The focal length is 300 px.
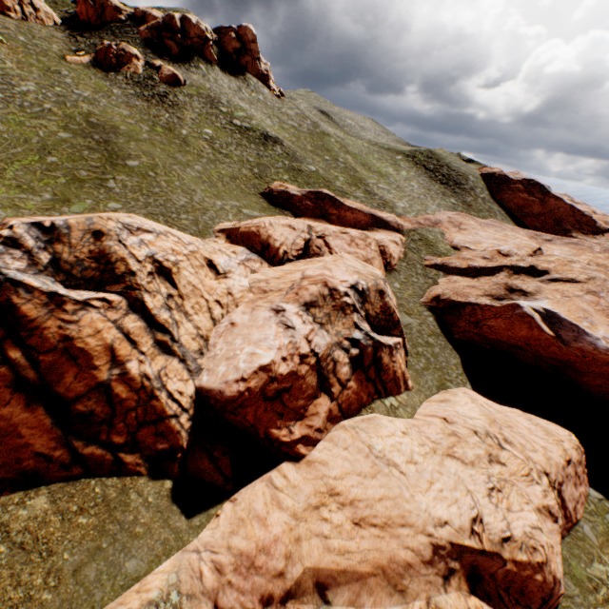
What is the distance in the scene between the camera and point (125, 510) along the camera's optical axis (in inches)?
499

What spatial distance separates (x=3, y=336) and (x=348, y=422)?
16.1 metres

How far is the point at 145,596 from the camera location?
417 inches

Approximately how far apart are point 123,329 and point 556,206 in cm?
7356

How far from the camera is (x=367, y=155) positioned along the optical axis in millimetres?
57000

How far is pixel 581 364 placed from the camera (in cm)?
2461

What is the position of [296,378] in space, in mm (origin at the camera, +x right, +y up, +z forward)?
(-425, -3879, 16016)

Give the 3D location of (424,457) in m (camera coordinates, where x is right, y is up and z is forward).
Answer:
(6.57, -8.33, 16.61)

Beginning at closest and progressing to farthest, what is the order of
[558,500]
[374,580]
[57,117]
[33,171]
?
1. [374,580]
2. [558,500]
3. [33,171]
4. [57,117]

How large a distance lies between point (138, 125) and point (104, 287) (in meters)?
30.5

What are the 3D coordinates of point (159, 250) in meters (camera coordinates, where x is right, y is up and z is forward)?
(-8.09, 3.00, 16.97)

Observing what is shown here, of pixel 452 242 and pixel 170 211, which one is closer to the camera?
pixel 170 211

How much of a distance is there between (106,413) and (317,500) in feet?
33.1

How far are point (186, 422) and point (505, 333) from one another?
2564cm

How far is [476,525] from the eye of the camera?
13922 mm

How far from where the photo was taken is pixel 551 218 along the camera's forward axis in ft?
189

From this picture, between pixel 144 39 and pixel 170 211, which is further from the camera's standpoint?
pixel 144 39

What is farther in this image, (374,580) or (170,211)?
(170,211)

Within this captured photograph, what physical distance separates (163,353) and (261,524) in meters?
9.00

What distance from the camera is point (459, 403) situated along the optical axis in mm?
20531

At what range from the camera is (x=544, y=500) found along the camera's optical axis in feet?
51.3

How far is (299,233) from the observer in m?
27.8

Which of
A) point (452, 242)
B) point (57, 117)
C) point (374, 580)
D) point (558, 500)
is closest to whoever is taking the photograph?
point (374, 580)
